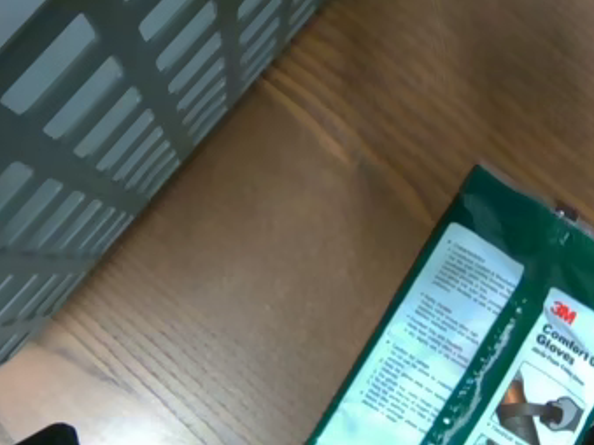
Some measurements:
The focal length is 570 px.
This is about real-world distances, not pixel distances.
Going straight from the spot at [547, 216] to the spot at [190, 214] covers 21 cm.
Going straight from the spot at [265, 295] to the spot at [125, 174] covers 13 cm.
Going straight from the spot at [265, 193] to the spot at [144, 225] covers 7 cm.
Comparing the spot at [144, 225] with the spot at [125, 174], the object at greater depth is the spot at [144, 225].
The range from the camera to the spot at [265, 295] is 33 cm.
